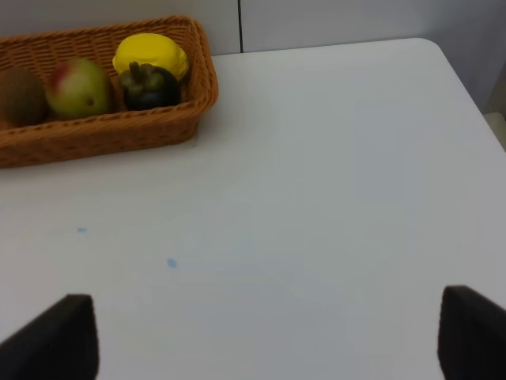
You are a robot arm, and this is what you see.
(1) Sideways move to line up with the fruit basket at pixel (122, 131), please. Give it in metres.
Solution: left 0.141
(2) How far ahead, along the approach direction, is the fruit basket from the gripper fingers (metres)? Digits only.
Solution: 0.394
